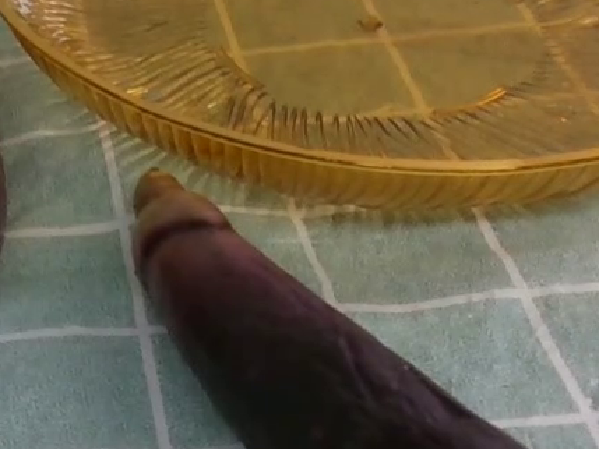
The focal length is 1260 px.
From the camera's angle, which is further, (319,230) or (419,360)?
(319,230)

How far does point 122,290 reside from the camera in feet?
1.014

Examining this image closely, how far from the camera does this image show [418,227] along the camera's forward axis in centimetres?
33.5

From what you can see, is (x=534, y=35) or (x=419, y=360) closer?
(x=419, y=360)

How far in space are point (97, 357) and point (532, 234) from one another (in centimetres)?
11.8

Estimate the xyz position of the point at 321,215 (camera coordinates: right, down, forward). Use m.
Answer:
(0.006, -0.002, 0.336)

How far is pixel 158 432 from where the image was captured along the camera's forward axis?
275mm

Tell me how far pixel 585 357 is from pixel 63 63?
14.7 cm

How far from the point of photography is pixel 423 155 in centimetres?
35.8

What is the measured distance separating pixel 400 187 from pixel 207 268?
58mm

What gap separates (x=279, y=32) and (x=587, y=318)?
0.466ft

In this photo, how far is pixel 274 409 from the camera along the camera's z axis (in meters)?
0.246

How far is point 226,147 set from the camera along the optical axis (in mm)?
308

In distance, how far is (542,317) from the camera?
31.4 centimetres

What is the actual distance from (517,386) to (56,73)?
0.143 meters

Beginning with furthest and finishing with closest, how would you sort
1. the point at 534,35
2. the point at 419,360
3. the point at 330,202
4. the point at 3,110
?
1. the point at 534,35
2. the point at 3,110
3. the point at 330,202
4. the point at 419,360

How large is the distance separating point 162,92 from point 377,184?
92mm

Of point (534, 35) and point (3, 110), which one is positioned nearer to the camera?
point (3, 110)

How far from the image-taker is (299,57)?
1.291 feet

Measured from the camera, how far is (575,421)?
29.0cm

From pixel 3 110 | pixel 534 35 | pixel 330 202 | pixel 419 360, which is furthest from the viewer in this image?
pixel 534 35

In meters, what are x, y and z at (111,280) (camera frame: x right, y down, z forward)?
(-0.046, 0.014, 0.311)

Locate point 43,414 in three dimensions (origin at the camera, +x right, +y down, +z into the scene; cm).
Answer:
(-5.6, 4.3, 27.6)
